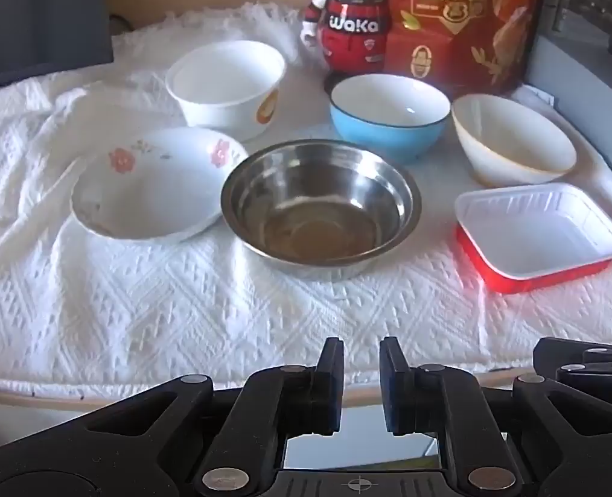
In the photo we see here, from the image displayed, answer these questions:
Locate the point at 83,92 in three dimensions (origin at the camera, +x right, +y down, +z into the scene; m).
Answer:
(-0.305, -0.205, 0.531)

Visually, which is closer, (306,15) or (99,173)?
(99,173)

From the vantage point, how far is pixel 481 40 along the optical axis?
54.3cm

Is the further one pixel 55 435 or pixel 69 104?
pixel 69 104

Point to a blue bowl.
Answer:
(390, 116)

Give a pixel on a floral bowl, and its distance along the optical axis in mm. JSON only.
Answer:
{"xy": [158, 191], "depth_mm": 468}

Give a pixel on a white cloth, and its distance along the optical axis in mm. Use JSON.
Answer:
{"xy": [55, 300], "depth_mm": 359}

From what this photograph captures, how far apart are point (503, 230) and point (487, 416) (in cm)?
39.6

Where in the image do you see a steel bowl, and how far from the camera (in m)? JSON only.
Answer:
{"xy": [321, 209], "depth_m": 0.450}

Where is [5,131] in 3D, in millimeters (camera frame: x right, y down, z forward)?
(-410, -152, 495)

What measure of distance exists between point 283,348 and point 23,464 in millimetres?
284

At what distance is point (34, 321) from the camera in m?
0.35

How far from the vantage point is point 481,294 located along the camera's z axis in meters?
0.37

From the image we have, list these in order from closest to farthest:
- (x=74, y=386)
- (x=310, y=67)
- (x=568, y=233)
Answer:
(x=74, y=386) → (x=568, y=233) → (x=310, y=67)

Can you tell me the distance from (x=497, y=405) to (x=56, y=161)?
1.718 ft

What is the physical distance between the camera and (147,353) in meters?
0.33

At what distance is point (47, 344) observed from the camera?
330 mm

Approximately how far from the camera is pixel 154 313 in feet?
1.18

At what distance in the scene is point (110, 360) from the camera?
0.33 meters

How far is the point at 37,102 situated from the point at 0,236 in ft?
0.73

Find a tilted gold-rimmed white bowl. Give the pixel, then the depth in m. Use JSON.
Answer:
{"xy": [514, 140], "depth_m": 0.491}

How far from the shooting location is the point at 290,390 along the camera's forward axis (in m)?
0.10
